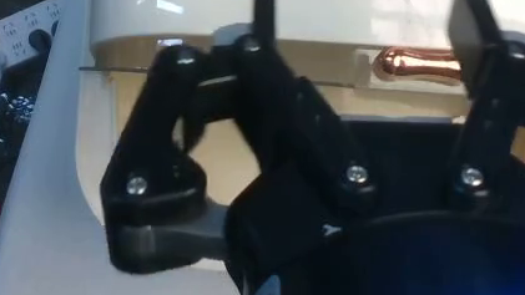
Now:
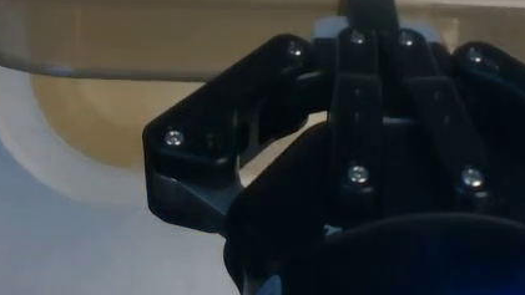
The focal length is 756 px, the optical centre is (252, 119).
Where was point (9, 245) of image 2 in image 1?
out of view
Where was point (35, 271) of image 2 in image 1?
out of view
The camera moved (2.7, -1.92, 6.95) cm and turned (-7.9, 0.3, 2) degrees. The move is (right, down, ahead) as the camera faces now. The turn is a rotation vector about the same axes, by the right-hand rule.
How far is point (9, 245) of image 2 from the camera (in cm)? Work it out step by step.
Match in image 1: out of view, so can't triangulate
Estimated depth ≈ 53.0 cm
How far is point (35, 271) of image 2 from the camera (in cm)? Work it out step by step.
Match in image 1: out of view, so can't triangulate
Estimated depth ≈ 53.2 cm
